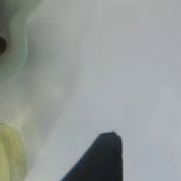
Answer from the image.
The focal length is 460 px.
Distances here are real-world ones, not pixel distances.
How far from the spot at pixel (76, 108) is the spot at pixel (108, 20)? The vector from the spot at pixel (108, 20) to the spot at pixel (76, 108) has a length of 8.8 centimeters.
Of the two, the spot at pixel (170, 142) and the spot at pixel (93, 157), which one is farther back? In this photo, of the spot at pixel (170, 142) and the spot at pixel (93, 157), the more distant one is the spot at pixel (170, 142).
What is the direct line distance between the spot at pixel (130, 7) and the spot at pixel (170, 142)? The distance separating the spot at pixel (130, 7) and the spot at pixel (170, 142) is roughly 13.4 centimeters.
